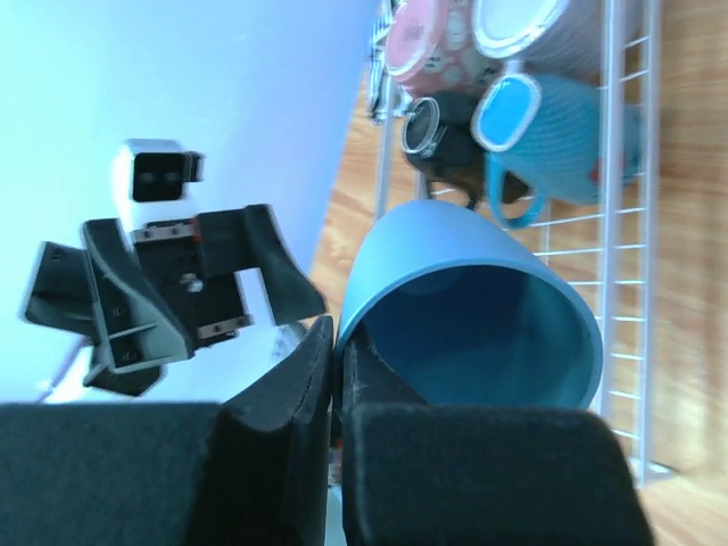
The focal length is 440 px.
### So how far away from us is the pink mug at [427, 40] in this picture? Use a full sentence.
Measured from the camera, the pink mug at [427, 40] is 14.4 in away.

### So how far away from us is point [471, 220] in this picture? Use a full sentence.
Measured from the camera, point [471, 220] is 5.8 in away.

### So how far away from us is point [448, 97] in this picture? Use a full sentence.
Measured from the camera, point [448, 97] is 13.7 in away.

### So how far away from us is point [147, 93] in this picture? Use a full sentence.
Measured from the camera, point [147, 93] is 28.1 in away.

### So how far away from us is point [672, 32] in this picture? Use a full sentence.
Measured from the camera, point [672, 32] is 13.9 in away.

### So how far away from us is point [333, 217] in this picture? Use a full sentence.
Measured from the camera, point [333, 217] is 32.7 in away.

